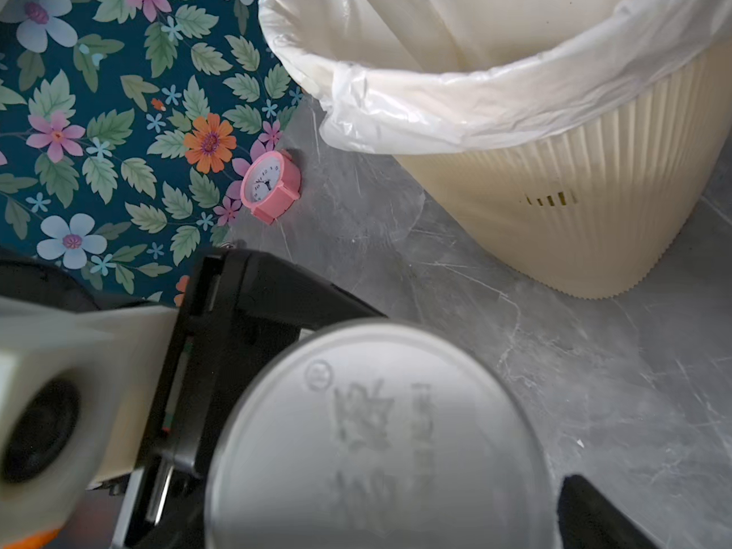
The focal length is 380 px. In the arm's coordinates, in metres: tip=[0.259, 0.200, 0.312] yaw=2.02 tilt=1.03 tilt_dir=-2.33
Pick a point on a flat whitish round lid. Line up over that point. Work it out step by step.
Flat whitish round lid: at (376, 479)
Going straight down, the gripper lands at: (386, 497)
Offset right in the image: about 0.012 m (measured parallel to the ground, though from here the point appears left of the landing spot)
Offset up in the image: about 0.003 m
Image right, in the arm's axes = (cos(yaw), sin(yaw)) = (cos(2.02), sin(2.02)) = (-0.434, 0.901)
Image up, in the arm's axes = (-sin(yaw), cos(yaw)) = (-0.901, -0.434)
Move = offset right * image right + offset up * image up = 0.012 * (-0.434, 0.901) + 0.003 * (-0.901, -0.434) = (-0.008, 0.010) m
Target = tip + move = (0.259, 0.200) + (-0.008, 0.010) = (0.251, 0.210) m
Length of the move = sqrt((-0.008)^2 + 0.010^2) = 0.013 m
Lined up to begin with (within 0.02 m)? 0.013 < 0.02, so yes
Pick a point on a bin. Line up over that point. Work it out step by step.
Bin: at (588, 231)
Going straight down, the gripper lands at: (386, 497)
Offset right in the image: about 0.062 m
Offset up in the image: about 0.131 m
Image right, in the arm's axes = (cos(yaw), sin(yaw)) = (cos(2.02), sin(2.02)) = (-0.434, 0.901)
Image up, in the arm's axes = (-sin(yaw), cos(yaw)) = (-0.901, -0.434)
Move = offset right * image right + offset up * image up = 0.062 * (-0.434, 0.901) + 0.131 * (-0.901, -0.434) = (-0.145, -0.001) m
Target = tip + move = (0.259, 0.200) + (-0.145, -0.001) = (0.114, 0.199) m
Length of the move = sqrt((-0.145)^2 + (-0.001)^2) = 0.145 m
Lined up to begin with (within 0.02 m)? 0.145 >= 0.02, so no
